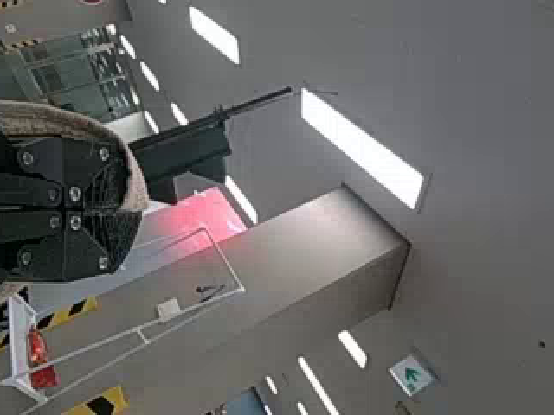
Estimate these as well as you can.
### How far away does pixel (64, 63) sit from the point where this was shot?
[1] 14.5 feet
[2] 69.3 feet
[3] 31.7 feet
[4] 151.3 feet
3

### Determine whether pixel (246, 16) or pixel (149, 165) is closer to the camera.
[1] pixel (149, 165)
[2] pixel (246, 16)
1

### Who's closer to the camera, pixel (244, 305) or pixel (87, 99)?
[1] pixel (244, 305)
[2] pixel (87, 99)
1

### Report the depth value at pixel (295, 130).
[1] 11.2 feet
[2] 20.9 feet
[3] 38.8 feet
1

